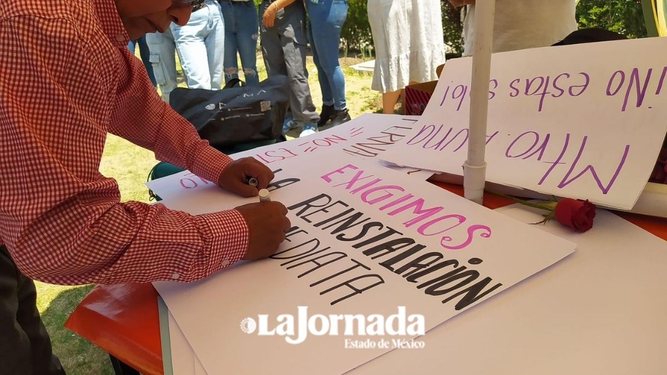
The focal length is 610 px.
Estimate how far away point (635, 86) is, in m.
1.08
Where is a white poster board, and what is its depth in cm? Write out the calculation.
Position in the image: (351, 269)
Edges: (174, 312), (571, 242)
Size in the image = √((571 − 174)² + (312 − 242)²) = 403 px
Actual size ≈ 63.2 cm
Depth = focal length × actual size / size in the image = 610 × 63.2 / 403 = 95.7 cm
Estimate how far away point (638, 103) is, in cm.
106.9
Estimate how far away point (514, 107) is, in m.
1.23
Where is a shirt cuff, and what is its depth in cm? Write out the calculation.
Position in the image: (224, 238)
Edges: (223, 268), (224, 211)
Size in the image = √((224 − 223)² + (268 − 211)²) = 57 px
Actual size ≈ 9.2 cm
Depth = focal length × actual size / size in the image = 610 × 9.2 / 57 = 98.5 cm
